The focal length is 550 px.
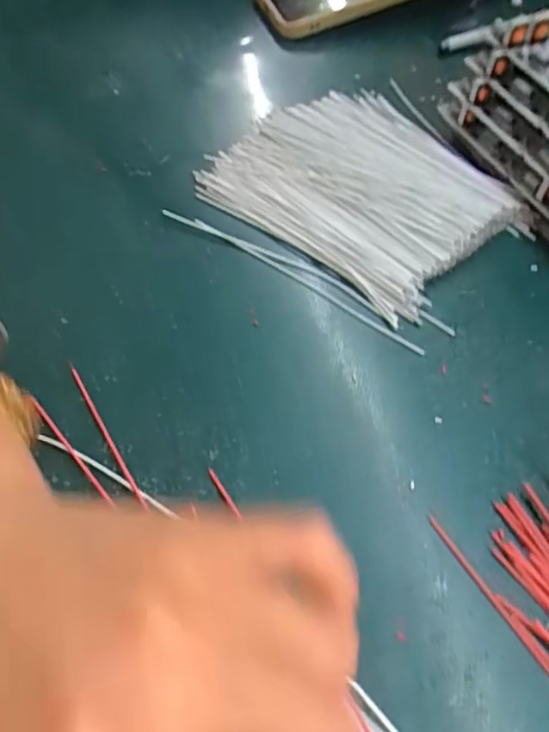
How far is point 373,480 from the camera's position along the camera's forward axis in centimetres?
21.7

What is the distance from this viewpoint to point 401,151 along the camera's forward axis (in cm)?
30.6

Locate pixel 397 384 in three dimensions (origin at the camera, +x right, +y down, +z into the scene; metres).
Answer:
(0.054, 0.008, 0.241)

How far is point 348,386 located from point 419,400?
31 millimetres

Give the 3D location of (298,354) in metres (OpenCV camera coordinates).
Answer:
(0.011, -0.005, 0.252)

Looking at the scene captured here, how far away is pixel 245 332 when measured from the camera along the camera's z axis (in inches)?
10.17

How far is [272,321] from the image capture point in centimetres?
26.1

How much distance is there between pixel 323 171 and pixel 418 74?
129 mm

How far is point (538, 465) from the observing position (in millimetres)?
223

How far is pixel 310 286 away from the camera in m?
0.273

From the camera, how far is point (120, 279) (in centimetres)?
28.5

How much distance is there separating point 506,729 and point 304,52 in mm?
407

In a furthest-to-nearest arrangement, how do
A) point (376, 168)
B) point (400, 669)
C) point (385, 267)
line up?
point (376, 168), point (385, 267), point (400, 669)

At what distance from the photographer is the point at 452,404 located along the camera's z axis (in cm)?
23.6

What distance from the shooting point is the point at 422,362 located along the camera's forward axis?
0.247m

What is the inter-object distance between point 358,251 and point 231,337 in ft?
0.257

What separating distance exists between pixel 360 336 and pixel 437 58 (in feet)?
0.789

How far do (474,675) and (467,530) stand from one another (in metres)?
0.049

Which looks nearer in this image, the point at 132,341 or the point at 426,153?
the point at 132,341

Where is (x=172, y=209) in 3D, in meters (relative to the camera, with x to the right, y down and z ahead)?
(-0.056, -0.086, 0.302)

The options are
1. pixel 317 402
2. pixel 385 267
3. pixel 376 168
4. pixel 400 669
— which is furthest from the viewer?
pixel 376 168

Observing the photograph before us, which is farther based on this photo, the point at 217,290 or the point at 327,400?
the point at 217,290

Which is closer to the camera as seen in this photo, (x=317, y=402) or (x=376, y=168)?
(x=317, y=402)
